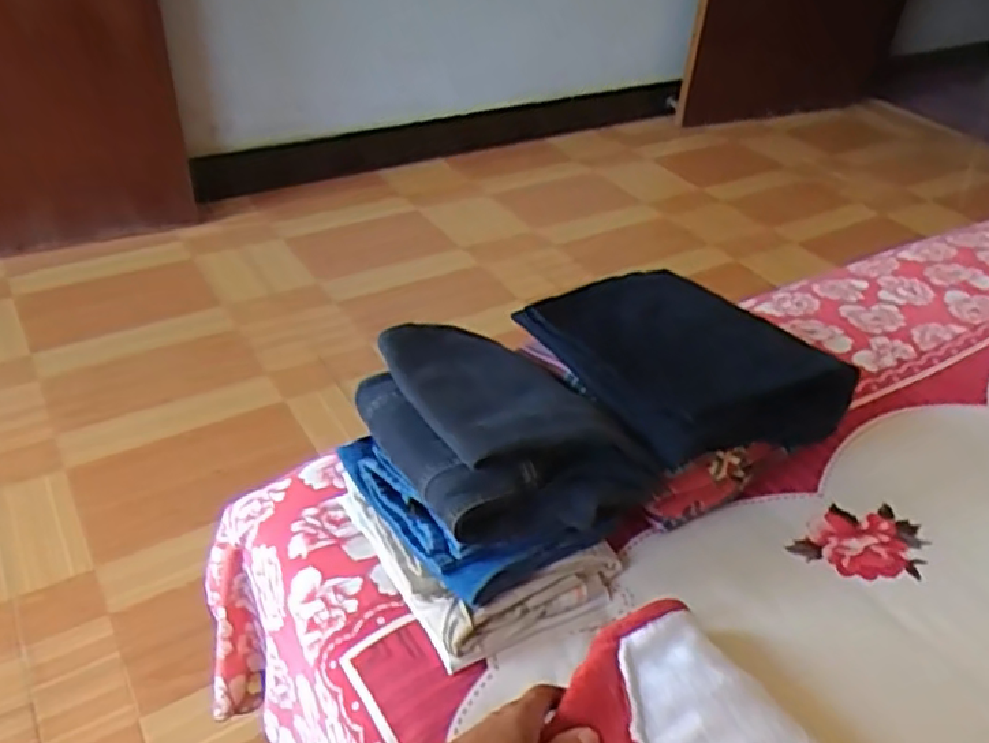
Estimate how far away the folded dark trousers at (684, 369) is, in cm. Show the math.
Edges: (542, 301), (814, 443)
Physical span ≈ 28.5 cm
Span in pixels = √((814 - 542)² + (443 - 301)²) = 307 px
Focal length ≈ 810 px
Depth = focal length × physical span / span in pixels = 810 × 28.5 / 307 = 75.2 cm
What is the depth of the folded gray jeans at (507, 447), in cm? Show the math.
Edges: (387, 328), (610, 517)
Physical span ≈ 24.3 cm
Span in pixels = √((610 - 387)² + (517 - 328)²) = 292 px
Depth = focal length × physical span / span in pixels = 810 × 24.3 / 292 = 67.4 cm
